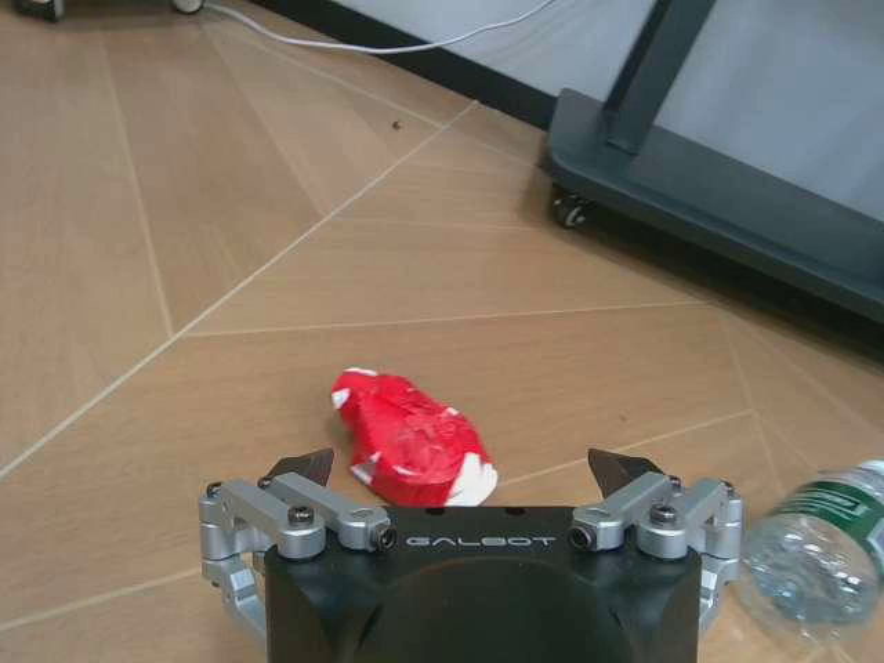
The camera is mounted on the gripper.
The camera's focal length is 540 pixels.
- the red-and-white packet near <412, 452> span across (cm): 5.4
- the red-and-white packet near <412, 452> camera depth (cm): 25.2
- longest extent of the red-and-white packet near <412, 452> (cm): 8.9
